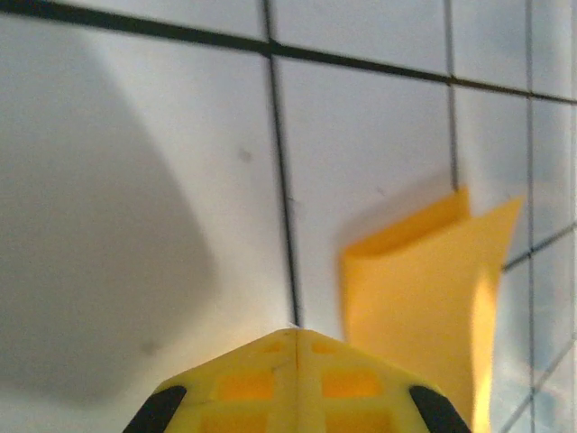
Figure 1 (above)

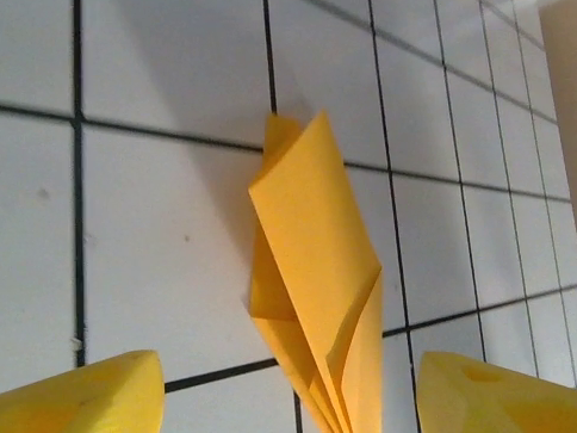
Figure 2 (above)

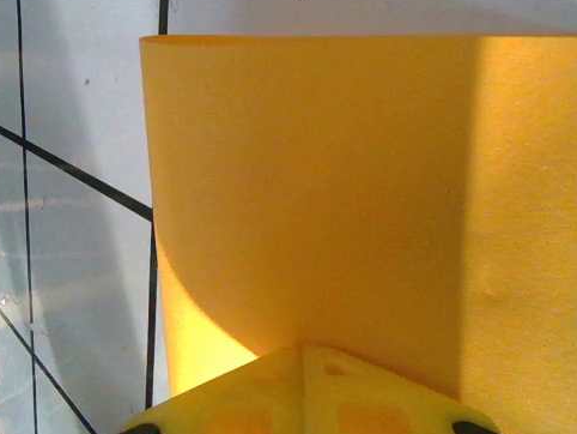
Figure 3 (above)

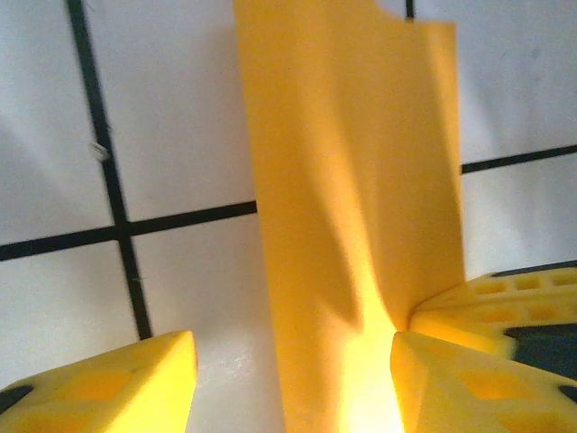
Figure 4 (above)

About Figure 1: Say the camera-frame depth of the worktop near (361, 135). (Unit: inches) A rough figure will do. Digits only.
5
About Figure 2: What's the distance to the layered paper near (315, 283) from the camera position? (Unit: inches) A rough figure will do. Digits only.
8
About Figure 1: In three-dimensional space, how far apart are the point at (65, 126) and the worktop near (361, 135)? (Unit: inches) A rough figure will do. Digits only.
3
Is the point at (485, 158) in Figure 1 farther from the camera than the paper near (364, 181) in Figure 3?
yes
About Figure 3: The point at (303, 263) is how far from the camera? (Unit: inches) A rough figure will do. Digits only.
3
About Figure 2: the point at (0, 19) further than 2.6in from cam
yes
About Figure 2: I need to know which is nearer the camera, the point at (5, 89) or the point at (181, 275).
point at (5, 89)
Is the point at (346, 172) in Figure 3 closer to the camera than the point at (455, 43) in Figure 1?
yes
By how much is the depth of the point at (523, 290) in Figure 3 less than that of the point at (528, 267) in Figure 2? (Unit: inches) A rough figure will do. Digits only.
15
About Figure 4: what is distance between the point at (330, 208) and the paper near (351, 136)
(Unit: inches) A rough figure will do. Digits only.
1
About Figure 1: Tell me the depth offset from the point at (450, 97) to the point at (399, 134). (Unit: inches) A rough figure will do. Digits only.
-1
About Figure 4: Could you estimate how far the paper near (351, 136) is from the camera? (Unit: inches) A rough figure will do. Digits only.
5
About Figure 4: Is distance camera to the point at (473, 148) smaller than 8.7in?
yes
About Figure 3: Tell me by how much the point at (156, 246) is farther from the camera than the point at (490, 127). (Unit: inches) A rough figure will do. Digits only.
3
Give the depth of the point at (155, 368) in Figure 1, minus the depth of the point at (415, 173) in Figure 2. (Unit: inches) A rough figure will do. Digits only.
-10
